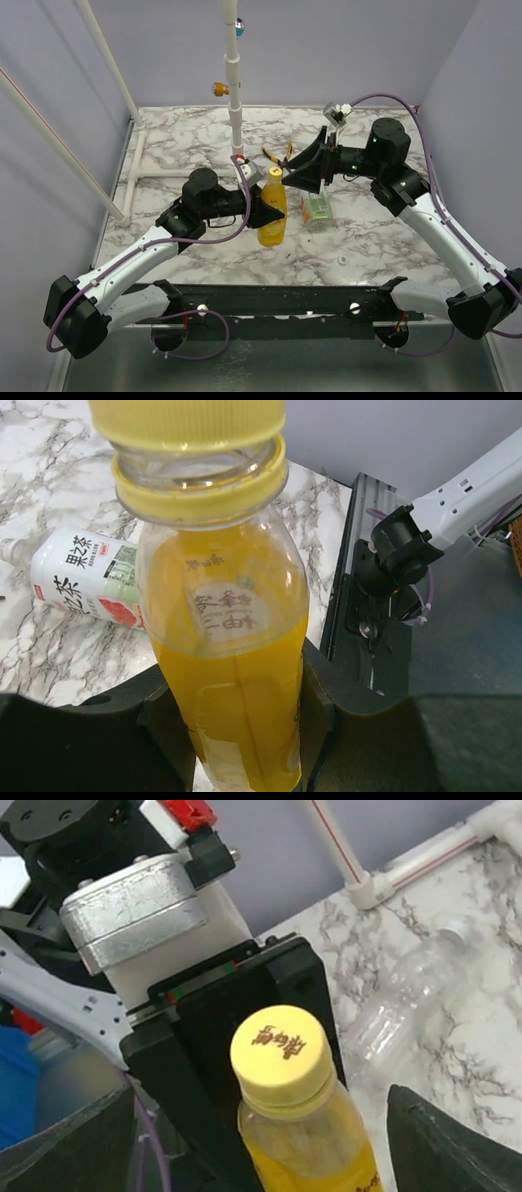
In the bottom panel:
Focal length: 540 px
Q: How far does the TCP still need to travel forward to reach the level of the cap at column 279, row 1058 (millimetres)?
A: Still 14 mm.
